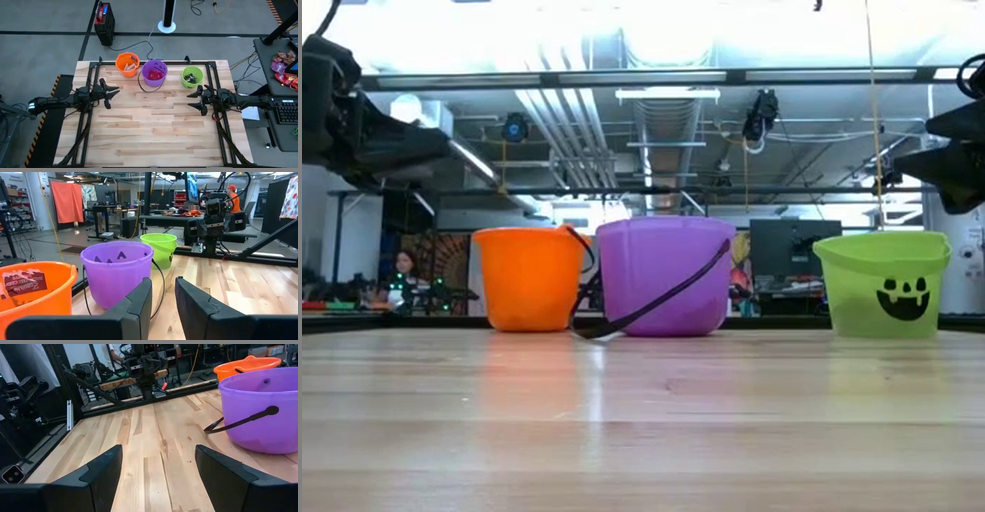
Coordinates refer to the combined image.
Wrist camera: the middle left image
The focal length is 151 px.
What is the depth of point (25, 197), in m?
5.16
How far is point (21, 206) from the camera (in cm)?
519.1
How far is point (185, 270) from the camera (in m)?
0.58
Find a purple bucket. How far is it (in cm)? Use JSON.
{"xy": [116, 275], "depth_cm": 29.4}
